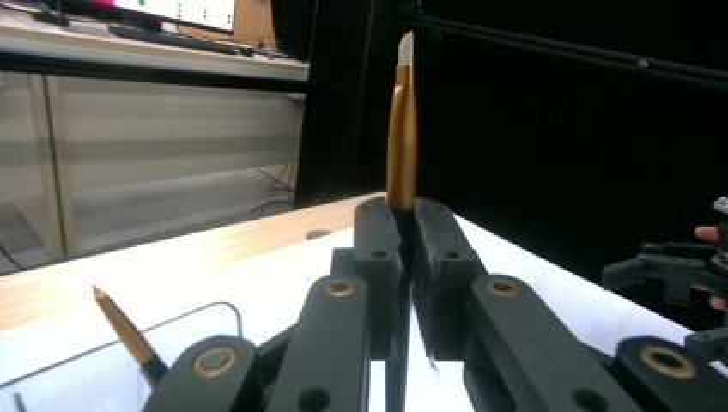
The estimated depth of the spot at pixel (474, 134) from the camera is one hundred thirty-nine centimetres.
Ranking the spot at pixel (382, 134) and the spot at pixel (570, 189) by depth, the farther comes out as the spot at pixel (382, 134).
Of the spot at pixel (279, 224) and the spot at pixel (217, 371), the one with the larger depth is the spot at pixel (279, 224).
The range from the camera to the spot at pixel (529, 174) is one hundred twenty-seven centimetres.
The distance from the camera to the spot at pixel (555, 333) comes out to six centimetres.
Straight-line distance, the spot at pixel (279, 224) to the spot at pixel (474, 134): one hundred five centimetres.
